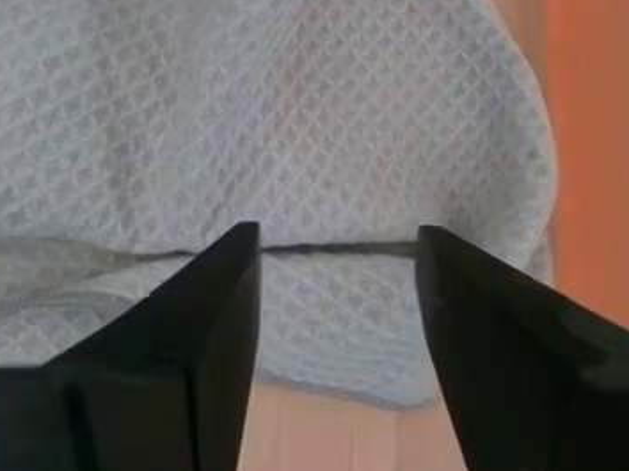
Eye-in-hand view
Q1. my fingertips and the grey waffle-weave towel at (87, 45): how far apart? Reply in plain English.
A1. 125 mm from the fingertips.

